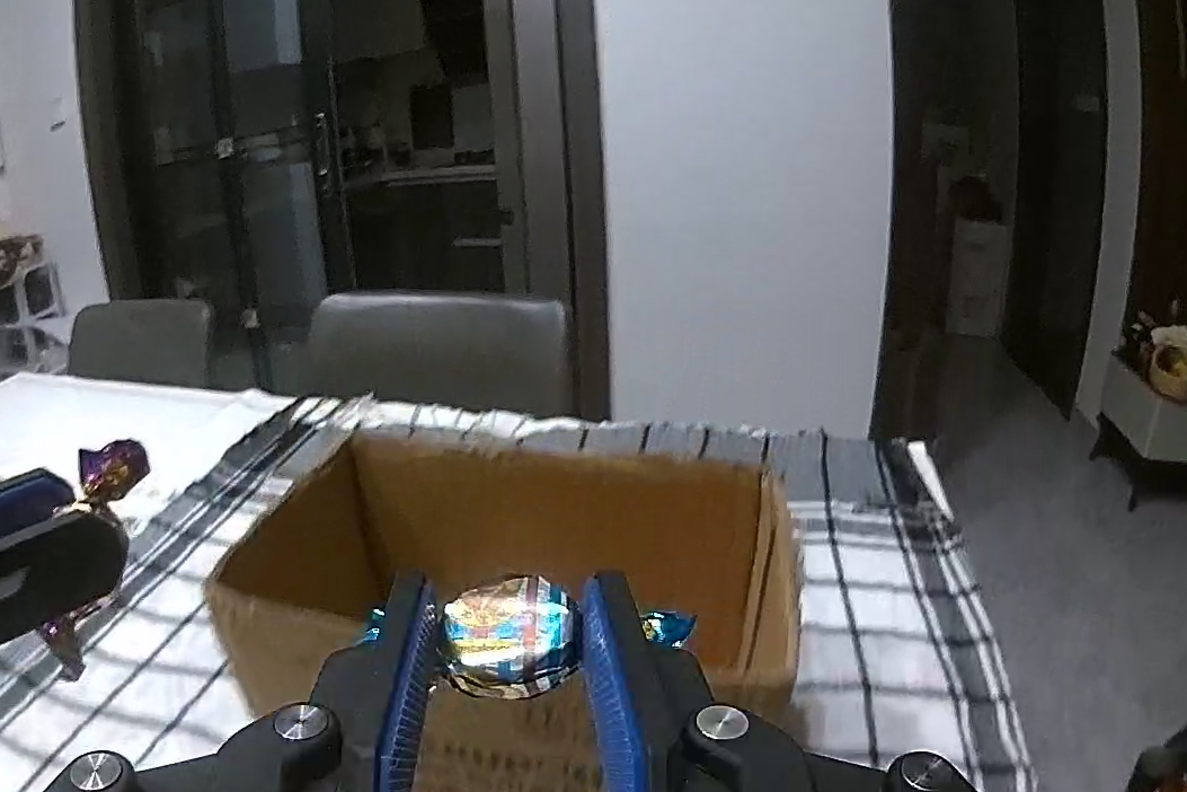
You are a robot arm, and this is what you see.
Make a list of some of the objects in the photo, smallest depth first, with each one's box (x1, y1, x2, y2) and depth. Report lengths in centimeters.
gray chair: [307, 291, 574, 415]; 82.4 cm
gray chair: [68, 299, 212, 387]; 96.2 cm

